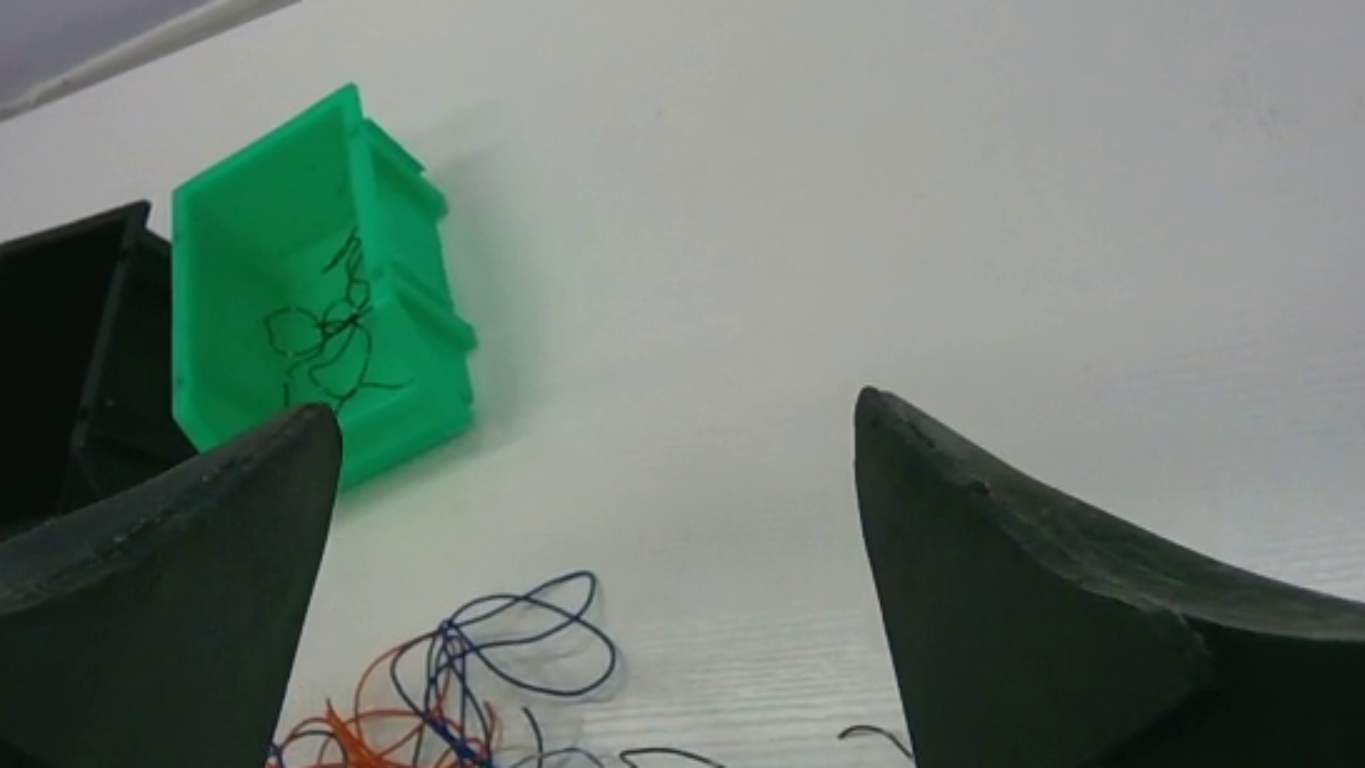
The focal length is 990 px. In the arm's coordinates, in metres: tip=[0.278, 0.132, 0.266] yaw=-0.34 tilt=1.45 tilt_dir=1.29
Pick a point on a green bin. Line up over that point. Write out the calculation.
Green bin: pixel (248, 223)
Where the gripper would land: (935, 692)
Gap right in the image ≈ -0.313 m
Gap up in the image ≈ 0.259 m
Image right, in the arm's axes = (cos(yaw), sin(yaw)) = (cos(-0.34), sin(-0.34)) = (0.943, -0.333)
Image up, in the arm's axes = (-sin(yaw), cos(yaw)) = (0.333, 0.943)
Move = gap right · image right + gap up · image up = -0.313 · (0.943, -0.333) + 0.259 · (0.333, 0.943) = (-0.209, 0.348) m
Goal = tip + move = (0.278, 0.132) + (-0.209, 0.348) = (0.069, 0.480) m
Distance to move = √((-0.209)² + 0.348²) = 0.406 m
Lined up before moving (within 0.02 m)? 0.406 ≥ 0.02, so no
